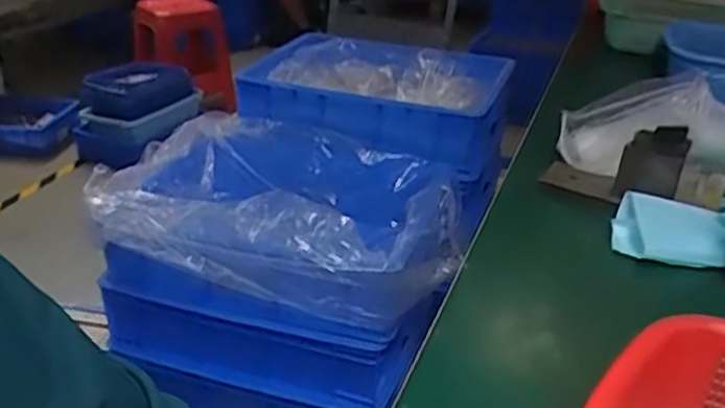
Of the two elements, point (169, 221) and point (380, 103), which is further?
point (380, 103)

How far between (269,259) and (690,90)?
1.545 feet

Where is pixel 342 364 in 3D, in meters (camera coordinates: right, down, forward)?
(-0.025, 0.196, 0.863)

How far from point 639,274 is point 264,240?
0.411 m

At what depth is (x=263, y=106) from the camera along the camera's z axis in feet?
3.585

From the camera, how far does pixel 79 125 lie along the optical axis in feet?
7.863

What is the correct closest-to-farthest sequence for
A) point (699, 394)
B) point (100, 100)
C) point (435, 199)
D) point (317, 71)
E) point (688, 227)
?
point (699, 394)
point (688, 227)
point (435, 199)
point (317, 71)
point (100, 100)

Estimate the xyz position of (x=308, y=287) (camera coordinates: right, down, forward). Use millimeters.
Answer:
(-62, 96, 816)

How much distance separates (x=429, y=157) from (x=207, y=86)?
183.4cm

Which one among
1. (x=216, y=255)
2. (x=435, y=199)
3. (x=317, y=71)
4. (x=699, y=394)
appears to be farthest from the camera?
(x=317, y=71)

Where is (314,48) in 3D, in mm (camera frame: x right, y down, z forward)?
(-82, -266, 1214)

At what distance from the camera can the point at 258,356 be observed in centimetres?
89.8

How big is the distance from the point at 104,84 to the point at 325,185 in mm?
1498

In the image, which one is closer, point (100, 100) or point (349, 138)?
point (349, 138)

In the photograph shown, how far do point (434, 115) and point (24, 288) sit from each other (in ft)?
2.708

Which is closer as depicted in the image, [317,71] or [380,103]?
[380,103]

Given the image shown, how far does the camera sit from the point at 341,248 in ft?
2.655

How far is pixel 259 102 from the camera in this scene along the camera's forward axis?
1.098 meters

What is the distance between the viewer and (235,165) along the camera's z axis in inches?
43.28

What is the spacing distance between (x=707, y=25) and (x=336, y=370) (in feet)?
2.339

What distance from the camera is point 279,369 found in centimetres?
90.0

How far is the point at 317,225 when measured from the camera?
2.706ft

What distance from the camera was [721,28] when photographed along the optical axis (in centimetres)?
103.0
